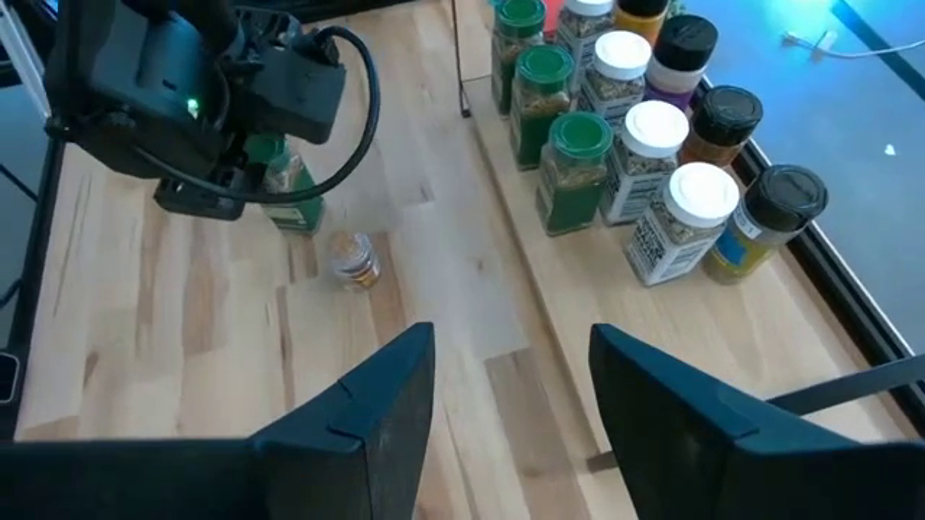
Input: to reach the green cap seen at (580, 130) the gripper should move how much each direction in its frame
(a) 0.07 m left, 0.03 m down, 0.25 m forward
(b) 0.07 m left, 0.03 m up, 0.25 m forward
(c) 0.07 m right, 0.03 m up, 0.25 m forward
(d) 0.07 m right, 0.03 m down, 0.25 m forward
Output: c
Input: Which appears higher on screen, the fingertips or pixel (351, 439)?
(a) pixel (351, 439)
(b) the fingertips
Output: b
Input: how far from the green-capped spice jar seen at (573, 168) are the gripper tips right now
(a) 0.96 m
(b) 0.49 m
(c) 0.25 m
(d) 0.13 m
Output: c
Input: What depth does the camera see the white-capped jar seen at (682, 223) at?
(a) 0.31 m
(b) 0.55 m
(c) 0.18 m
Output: a
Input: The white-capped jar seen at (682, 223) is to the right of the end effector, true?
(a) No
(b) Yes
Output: b
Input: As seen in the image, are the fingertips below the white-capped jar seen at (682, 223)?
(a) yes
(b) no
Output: a
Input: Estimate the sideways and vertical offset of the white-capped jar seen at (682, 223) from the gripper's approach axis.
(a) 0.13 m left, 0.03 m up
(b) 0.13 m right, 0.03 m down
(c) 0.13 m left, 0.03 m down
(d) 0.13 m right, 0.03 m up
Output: b
